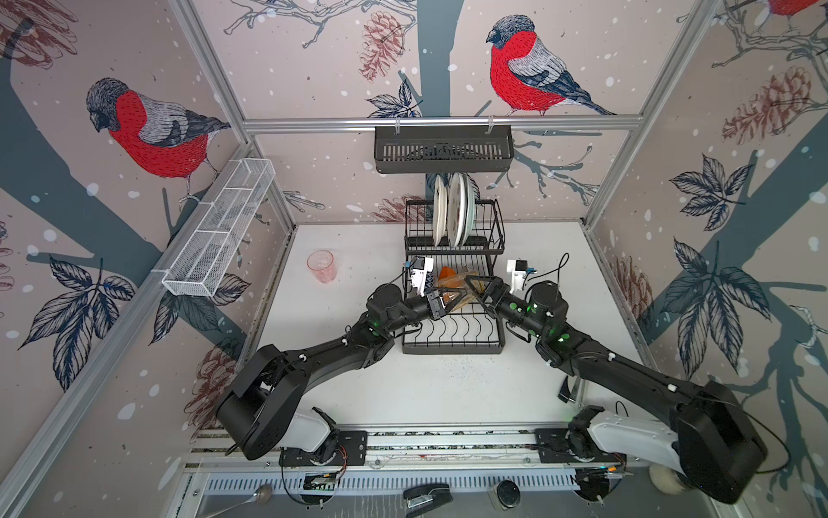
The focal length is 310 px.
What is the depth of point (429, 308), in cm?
68.2
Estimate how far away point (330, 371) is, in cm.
52.5
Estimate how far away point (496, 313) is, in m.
0.707
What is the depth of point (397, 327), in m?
0.683
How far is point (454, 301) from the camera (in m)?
0.719
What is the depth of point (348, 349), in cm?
57.2
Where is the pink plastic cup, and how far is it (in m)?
(323, 268), 0.993 m
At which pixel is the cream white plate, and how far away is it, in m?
(439, 216), 0.762 m
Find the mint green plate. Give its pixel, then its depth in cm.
(459, 216), 75.3 cm
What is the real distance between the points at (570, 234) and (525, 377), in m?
0.596
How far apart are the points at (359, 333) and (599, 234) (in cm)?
105.4
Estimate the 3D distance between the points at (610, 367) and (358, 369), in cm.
45.0
